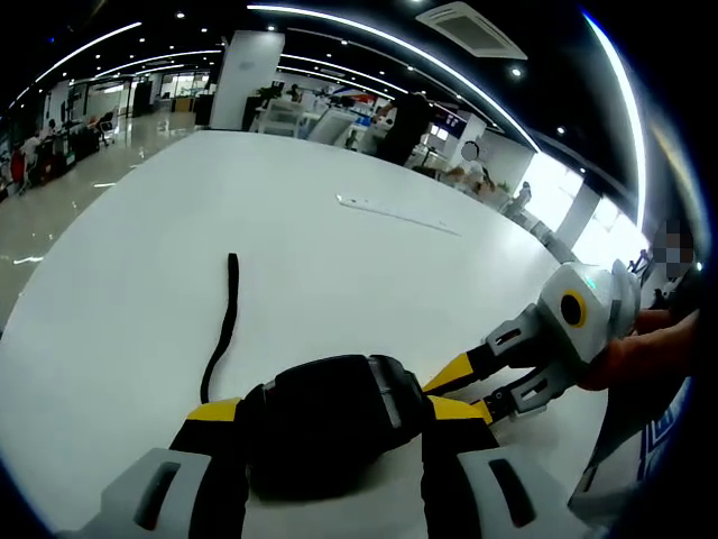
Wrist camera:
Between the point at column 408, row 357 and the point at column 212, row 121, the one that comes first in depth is the point at column 408, row 357.
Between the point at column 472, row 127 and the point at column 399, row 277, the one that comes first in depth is the point at column 399, row 277.
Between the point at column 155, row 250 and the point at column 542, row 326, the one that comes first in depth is the point at column 542, row 326.
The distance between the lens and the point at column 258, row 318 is 18.8 centimeters.
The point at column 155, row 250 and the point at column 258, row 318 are 14.8 centimeters apart.
